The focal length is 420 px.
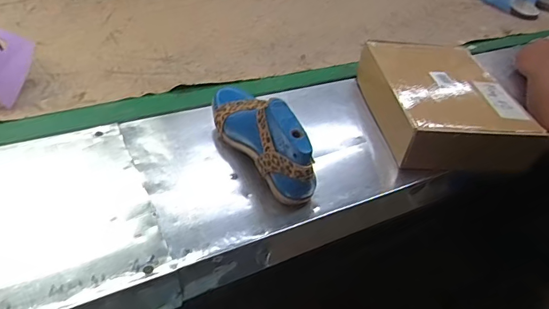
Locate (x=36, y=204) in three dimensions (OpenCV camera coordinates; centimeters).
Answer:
(-29.3, 6.2, 53.0)

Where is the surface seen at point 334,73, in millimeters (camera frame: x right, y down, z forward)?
(123, -165, 865)

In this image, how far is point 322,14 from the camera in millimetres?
1118

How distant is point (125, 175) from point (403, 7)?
1.019 meters

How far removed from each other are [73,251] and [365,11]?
1012mm

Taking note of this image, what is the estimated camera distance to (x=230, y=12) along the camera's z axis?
104.1 cm

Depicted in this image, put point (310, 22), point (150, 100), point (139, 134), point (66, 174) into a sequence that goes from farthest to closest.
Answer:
point (310, 22)
point (150, 100)
point (139, 134)
point (66, 174)

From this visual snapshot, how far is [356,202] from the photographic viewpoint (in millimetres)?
562

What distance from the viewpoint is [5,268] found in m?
0.451

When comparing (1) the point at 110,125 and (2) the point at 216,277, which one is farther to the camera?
(1) the point at 110,125

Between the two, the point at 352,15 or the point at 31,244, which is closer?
the point at 31,244

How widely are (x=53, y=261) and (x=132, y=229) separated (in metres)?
0.085

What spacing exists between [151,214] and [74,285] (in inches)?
4.51

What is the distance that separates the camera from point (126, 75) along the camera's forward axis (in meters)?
0.779

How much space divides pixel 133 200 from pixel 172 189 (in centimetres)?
5.1

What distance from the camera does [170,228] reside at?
0.501 meters

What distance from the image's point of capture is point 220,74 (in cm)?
81.6

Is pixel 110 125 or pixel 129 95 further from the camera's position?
pixel 129 95

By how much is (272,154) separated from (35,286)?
0.290m

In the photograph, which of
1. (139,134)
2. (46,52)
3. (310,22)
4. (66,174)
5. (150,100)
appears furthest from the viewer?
(310,22)

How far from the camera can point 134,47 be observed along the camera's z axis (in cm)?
85.9

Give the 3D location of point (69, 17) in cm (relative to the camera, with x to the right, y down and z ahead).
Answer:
(-45.6, -30.6, 95.6)

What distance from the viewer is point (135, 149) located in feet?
2.007
